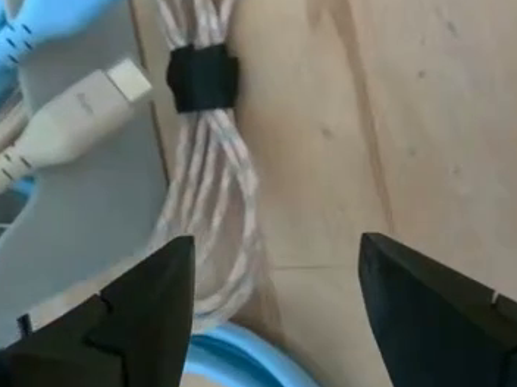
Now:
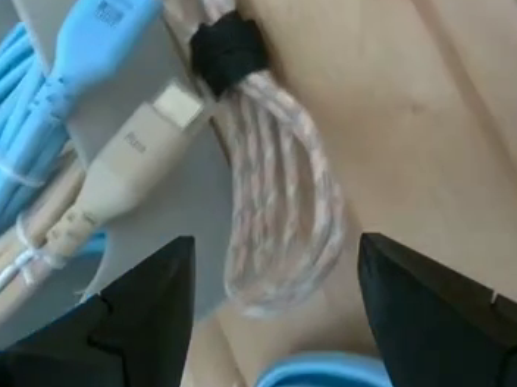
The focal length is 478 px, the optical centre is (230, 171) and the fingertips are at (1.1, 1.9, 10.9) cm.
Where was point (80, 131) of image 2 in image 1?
[30, 78]
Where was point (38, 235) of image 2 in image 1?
out of view
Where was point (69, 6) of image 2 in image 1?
out of view
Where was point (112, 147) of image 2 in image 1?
[60, 102]
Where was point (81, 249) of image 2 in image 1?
[10, 187]
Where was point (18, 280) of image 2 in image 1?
out of view
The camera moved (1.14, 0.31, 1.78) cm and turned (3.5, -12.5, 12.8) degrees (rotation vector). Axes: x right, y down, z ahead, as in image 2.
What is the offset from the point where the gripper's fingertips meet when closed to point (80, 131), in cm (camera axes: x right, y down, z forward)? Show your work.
Same point in image 1: (30, 78)
Lens distortion: small
Corrected for the turn = (30, 78) rotated by (-3.5, 12.5, -12.8) degrees = (133, 145)
Disparity in x = 133 - 80 = 53 px
Pixels from centre = 133 - 230 = -97 px
Depth = (focal length * move right - pixels from centre * move ahead) / disparity = (478 * 1.14 - (-97) * 1.78) / 53 = (544.92 - (-172.66)) / 53 = 717.58 / 53 = 13.5 cm
Right of the camera = (x - centre x) * depth / focal length = (80 - 230) * 13.5 / 478 = -4.2 cm
Down from the camera = (y - centre y) * depth / focal length = (131 - 171) * 13.5 / 478 = -1.1 cm
Offset = (right, down, depth) - fingertips = (-4.2, -1.1, 13.5) - (1.1, 1.9, 10.9) = (-5.3, -3.0, 2.6) cm
Between the fingers? no
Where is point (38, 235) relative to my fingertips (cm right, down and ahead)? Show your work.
Same point in image 1: out of view, so can't triangulate
Depth ~ 12.8 cm
Right of the camera = (x - centre x) * depth / focal length = (38 - 230) * 12.8 / 478 = -5.1 cm
Down from the camera = (y - centre y) * depth / focal length = (235 - 171) * 12.8 / 478 = 1.7 cm
Offset = (right, down, depth) - fingertips = (-5.1, 1.7, 12.8) - (1.1, 1.9, 10.9) = (-6.2, -0.2, 1.9) cm
Between the fingers? no
